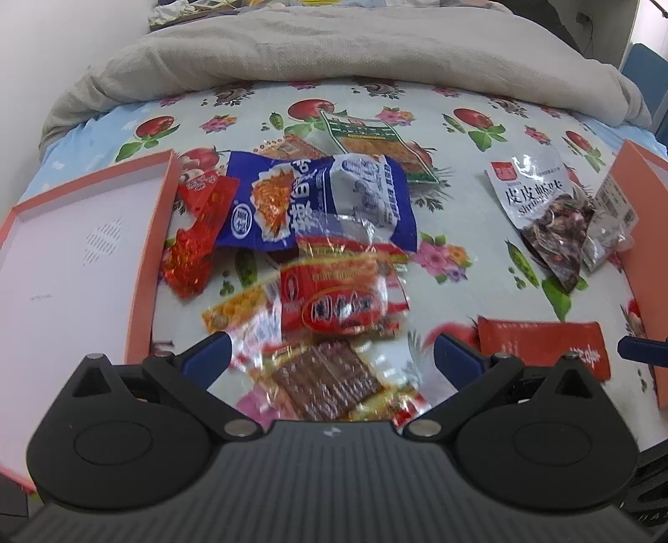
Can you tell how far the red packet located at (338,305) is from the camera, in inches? 8.2
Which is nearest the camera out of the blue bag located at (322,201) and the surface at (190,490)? surface at (190,490)
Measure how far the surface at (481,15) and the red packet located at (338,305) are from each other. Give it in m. 0.902
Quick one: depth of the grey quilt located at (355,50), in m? 0.445
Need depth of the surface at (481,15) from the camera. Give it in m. 0.587
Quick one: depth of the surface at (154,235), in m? 0.238
